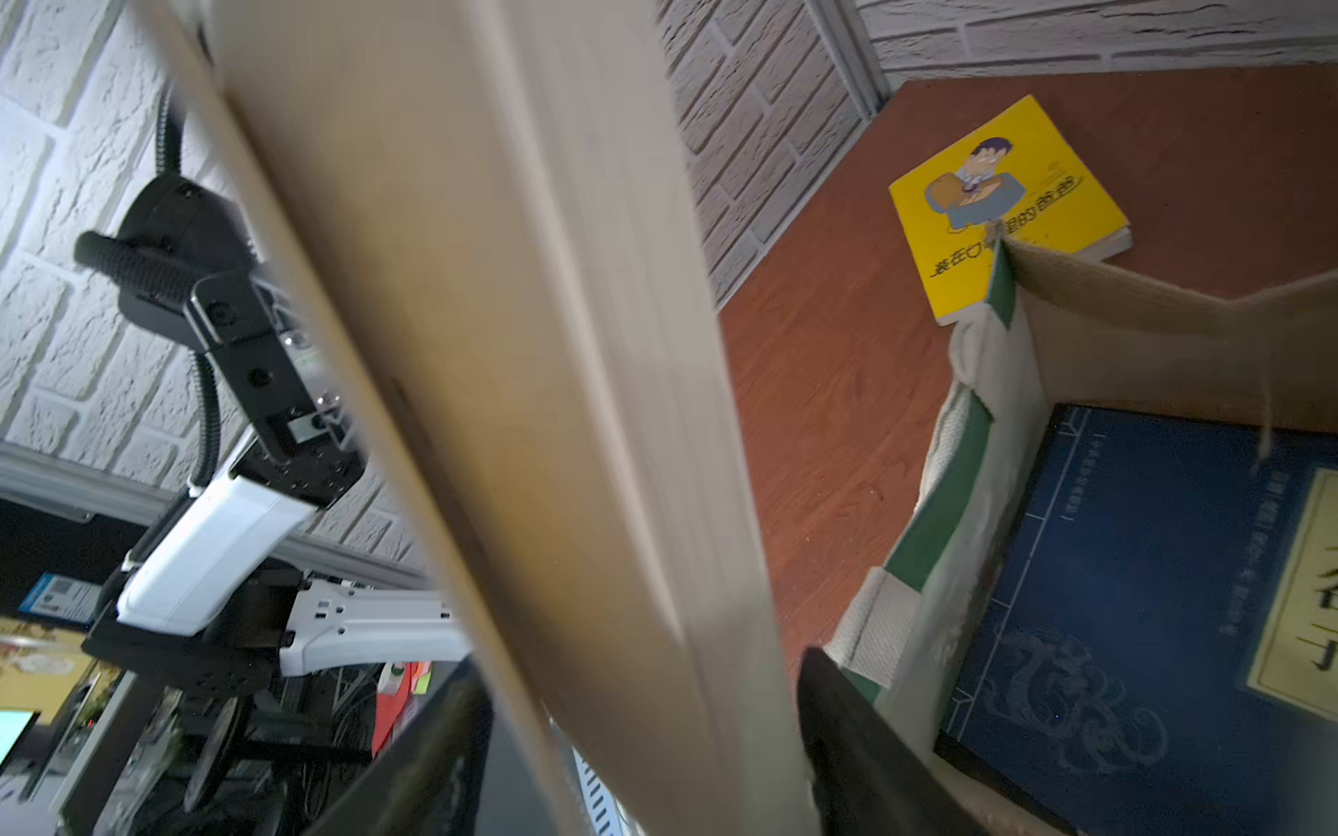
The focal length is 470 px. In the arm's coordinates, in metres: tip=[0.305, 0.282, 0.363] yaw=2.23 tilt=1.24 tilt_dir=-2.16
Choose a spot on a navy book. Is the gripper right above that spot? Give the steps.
Navy book: at (1131, 703)
Going straight down, the gripper lands at: (979, 752)
Error right in the image: about 0.064 m
Error up in the image: about 0.015 m
Image right, in the arm's axes = (cos(yaw), sin(yaw)) = (cos(2.23), sin(2.23)) = (-0.612, 0.790)
Image up, in the arm's axes = (-sin(yaw), cos(yaw)) = (-0.790, -0.612)
Move = error right * image right + error up * image up = 0.064 * (-0.612, 0.790) + 0.015 * (-0.790, -0.612) = (-0.051, 0.041) m
New position = tip + move = (0.305, 0.282) + (-0.051, 0.041) = (0.254, 0.323) m
Distance to move = sqrt((-0.051)^2 + 0.041^2) = 0.065 m
Lined up (within 0.02 m)? 0.065 >= 0.02, so no
